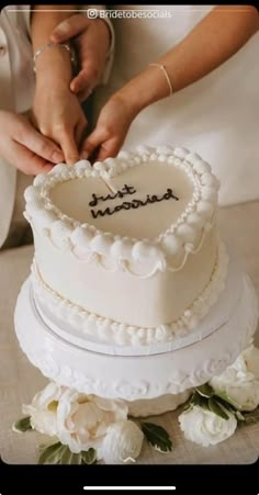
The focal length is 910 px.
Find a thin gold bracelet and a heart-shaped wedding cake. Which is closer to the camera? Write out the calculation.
Thin gold bracelet: pixel (54, 46), depth ≈ 128.3 cm
Heart-shaped wedding cake: pixel (128, 245), depth ≈ 98.6 cm
Comparison: 98.6 < 128.3
Answer: heart-shaped wedding cake
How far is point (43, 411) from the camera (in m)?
1.124
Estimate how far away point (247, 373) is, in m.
1.140
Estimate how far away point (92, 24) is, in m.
1.282
